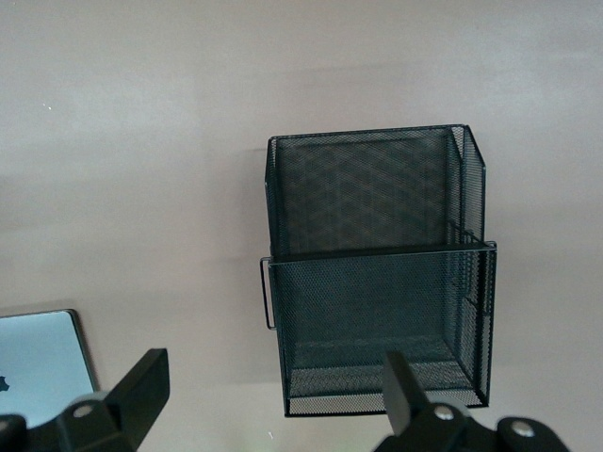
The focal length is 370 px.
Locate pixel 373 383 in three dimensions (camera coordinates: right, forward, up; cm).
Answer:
(9.1, 47.4, -20.4)

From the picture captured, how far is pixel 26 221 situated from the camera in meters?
0.551

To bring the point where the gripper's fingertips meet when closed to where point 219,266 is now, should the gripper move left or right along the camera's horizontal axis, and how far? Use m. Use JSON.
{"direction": "left", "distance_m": 0.120}

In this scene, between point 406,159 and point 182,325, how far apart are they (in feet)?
1.411

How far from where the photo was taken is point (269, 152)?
44.4cm

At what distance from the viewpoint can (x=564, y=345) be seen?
576 millimetres

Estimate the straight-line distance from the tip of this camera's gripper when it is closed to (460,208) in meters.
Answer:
0.384

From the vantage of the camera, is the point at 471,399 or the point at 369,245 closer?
the point at 471,399

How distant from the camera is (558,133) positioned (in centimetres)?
50.7

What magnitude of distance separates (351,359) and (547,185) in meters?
0.386

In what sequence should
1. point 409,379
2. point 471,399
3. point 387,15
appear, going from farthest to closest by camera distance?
point 387,15 → point 471,399 → point 409,379

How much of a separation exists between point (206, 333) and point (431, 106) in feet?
1.586

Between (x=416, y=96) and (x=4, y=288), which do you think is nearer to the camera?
(x=416, y=96)

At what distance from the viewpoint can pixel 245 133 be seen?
0.517 metres

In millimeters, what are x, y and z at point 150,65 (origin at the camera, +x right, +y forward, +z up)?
(-212, 500, 224)

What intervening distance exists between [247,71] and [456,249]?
35.6cm

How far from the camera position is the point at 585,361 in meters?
0.581

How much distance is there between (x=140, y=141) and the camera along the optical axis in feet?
1.714

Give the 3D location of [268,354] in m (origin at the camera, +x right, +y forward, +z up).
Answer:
(-0.057, 0.593, -0.207)

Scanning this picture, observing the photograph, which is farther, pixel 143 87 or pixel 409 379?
pixel 143 87

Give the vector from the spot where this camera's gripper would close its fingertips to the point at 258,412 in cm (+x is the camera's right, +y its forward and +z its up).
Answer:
(-6.6, 45.4, -25.6)

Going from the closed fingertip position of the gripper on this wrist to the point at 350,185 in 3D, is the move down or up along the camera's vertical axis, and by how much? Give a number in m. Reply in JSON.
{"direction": "up", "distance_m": 0.121}

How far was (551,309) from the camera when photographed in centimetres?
56.4

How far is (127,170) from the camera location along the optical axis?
532 millimetres

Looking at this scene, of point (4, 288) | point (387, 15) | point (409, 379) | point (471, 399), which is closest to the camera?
point (409, 379)

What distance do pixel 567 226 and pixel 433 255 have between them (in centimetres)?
20.2

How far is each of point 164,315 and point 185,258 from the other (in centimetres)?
10.5
